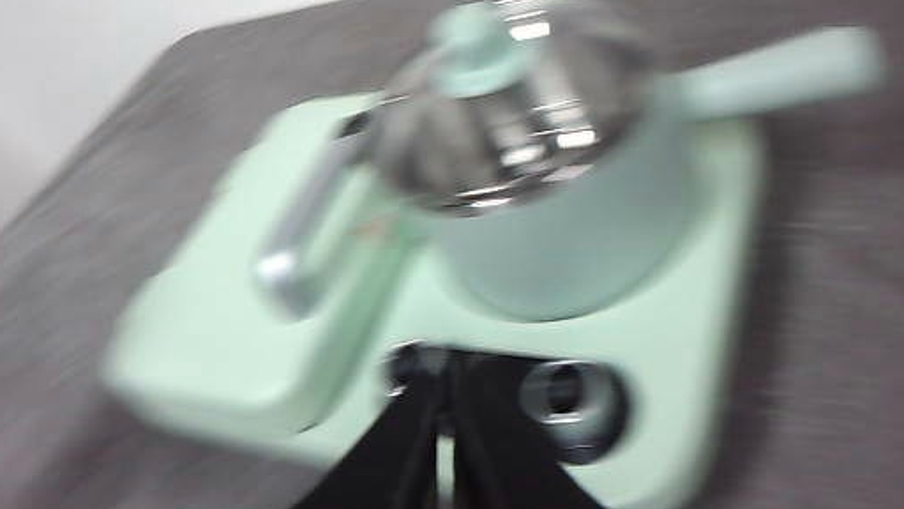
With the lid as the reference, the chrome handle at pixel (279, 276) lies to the left in the picture.
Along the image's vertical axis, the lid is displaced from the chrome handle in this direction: up.
